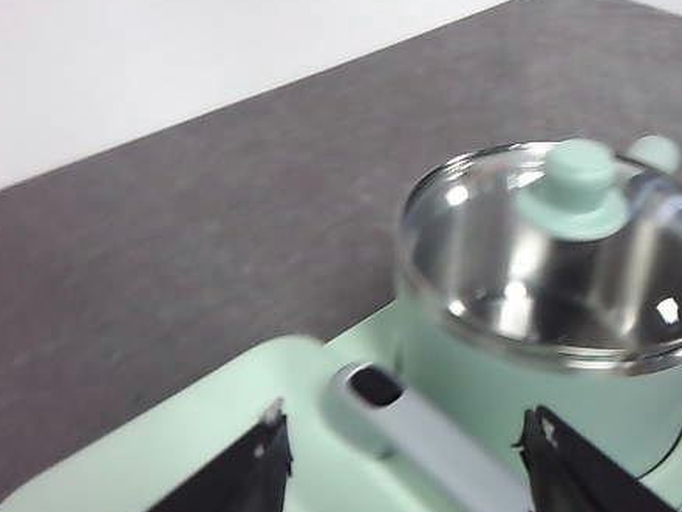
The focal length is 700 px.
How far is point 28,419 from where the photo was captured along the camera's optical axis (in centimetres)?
44.1

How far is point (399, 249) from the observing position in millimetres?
316

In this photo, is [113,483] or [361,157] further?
[361,157]

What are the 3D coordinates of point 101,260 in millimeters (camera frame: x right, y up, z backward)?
(-181, -4, -557)

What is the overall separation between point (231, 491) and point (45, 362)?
16.64 inches

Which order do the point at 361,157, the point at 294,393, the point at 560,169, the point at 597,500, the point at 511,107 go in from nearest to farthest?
the point at 597,500 → the point at 560,169 → the point at 294,393 → the point at 361,157 → the point at 511,107

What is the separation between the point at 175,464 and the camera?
1.005 feet

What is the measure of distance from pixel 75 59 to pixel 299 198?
0.735 feet

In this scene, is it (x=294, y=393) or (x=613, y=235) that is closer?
(x=613, y=235)

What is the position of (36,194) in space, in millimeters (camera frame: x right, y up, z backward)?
(-259, 53, -635)

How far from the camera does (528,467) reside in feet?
0.383

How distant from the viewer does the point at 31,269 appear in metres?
0.554

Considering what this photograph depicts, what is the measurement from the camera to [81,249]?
570 millimetres

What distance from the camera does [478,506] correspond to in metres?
0.244

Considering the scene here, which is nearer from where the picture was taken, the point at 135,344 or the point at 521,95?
the point at 135,344

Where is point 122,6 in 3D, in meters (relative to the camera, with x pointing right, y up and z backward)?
(-0.186, 0.214, -0.631)

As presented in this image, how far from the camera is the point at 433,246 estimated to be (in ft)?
1.092

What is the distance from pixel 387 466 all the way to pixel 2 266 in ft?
1.273

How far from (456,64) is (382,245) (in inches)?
13.25

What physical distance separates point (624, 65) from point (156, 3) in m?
0.499

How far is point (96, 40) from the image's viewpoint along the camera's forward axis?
0.631 m

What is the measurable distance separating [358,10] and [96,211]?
37.0 centimetres

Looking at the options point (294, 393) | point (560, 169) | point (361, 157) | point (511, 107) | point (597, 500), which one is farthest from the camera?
point (511, 107)
